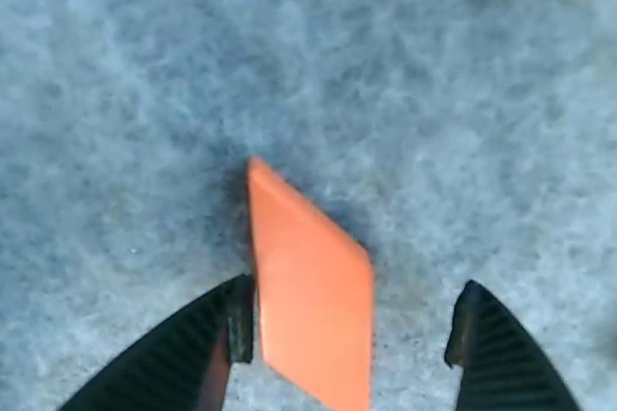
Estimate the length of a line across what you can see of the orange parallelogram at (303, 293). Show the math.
Real span ≈ 2.4 cm
Endpoints: (259, 297), (373, 288)
Apparent span = √((373 − 259)² + (297 − 288)²) = 114 px
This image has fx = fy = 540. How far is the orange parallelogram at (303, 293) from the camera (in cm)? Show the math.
Depth = focal length × real span / apparent span = 540 × 2.4 / 114 = 11.4 cm
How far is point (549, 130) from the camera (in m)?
0.110
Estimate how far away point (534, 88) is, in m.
0.106
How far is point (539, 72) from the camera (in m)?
0.105
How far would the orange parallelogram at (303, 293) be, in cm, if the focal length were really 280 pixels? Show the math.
Depth = focal length × real span / apparent span = 280 × 2.4 / 114 = 5.9 cm
